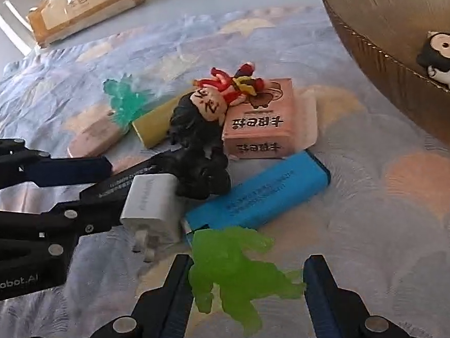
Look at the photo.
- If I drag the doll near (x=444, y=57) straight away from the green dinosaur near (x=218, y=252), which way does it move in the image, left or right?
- Right.
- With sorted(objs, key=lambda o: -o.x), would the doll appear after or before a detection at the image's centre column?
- Before.
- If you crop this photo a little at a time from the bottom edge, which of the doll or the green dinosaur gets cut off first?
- The green dinosaur.
